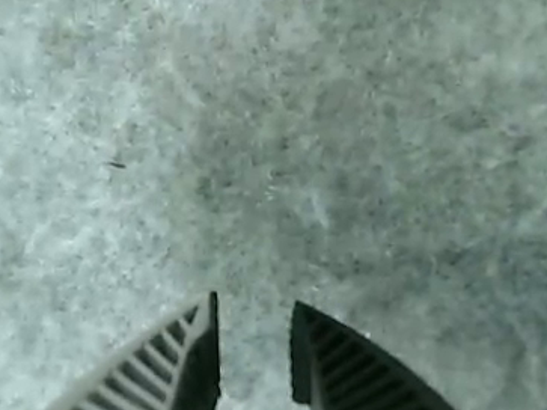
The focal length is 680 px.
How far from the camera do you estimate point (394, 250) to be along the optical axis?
0.127 meters

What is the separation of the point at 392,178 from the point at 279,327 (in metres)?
0.036

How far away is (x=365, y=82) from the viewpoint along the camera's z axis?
0.414 feet

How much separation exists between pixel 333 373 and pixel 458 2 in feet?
0.229

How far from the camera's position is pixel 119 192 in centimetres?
13.6

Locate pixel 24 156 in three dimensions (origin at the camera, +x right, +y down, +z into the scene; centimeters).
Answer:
(-5.0, -1.0, 13.9)

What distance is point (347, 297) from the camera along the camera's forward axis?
12.9 centimetres

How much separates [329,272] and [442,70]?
0.043 m

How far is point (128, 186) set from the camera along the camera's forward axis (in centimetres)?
13.6

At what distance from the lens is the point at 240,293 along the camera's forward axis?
13.3cm

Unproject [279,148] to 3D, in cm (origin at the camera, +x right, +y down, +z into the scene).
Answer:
(0.1, -1.1, 13.0)

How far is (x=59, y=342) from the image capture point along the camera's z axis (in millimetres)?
141

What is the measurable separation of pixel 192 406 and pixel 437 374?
0.050 metres

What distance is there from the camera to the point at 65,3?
0.444 feet

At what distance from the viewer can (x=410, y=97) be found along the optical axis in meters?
0.125

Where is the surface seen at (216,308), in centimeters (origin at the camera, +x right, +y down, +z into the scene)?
(-1.0, 1.8, 12.1)

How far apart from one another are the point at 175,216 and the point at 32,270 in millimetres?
33

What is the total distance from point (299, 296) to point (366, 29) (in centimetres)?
5.2
